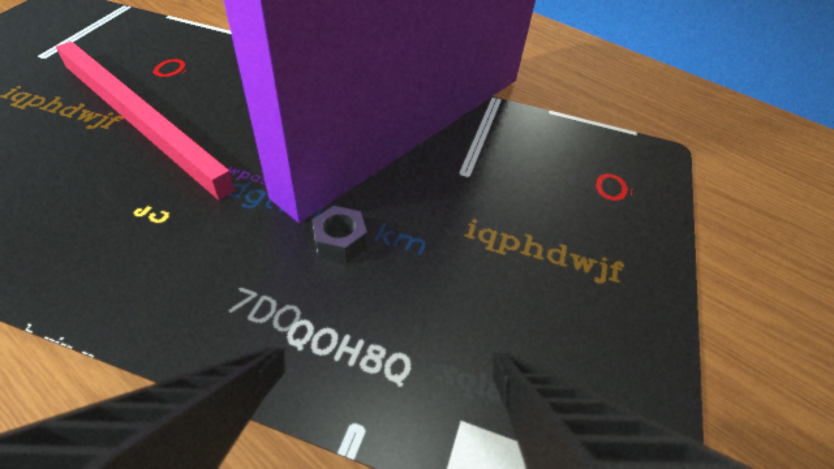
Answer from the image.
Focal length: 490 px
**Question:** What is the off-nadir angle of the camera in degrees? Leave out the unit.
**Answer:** 41

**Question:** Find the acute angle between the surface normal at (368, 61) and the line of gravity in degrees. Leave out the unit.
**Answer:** 90

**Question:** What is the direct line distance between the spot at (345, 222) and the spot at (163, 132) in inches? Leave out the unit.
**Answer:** 4.9

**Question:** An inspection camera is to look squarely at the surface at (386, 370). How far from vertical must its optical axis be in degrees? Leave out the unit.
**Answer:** 0

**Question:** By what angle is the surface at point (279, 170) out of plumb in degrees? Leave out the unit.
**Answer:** 0

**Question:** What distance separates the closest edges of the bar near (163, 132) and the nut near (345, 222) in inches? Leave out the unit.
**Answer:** 2.3

